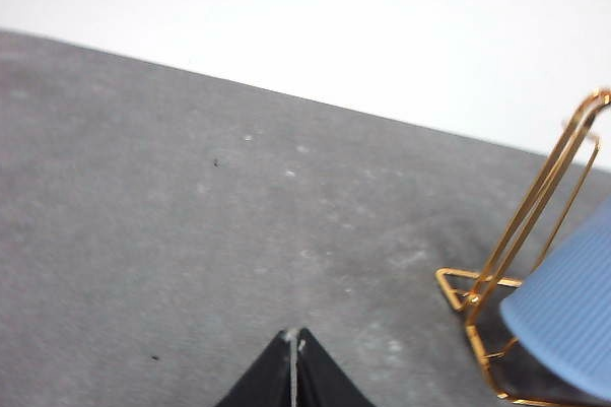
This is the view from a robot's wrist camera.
The Euclidean distance from the gripper fingertips to the cup at (569,320) is 193 mm.
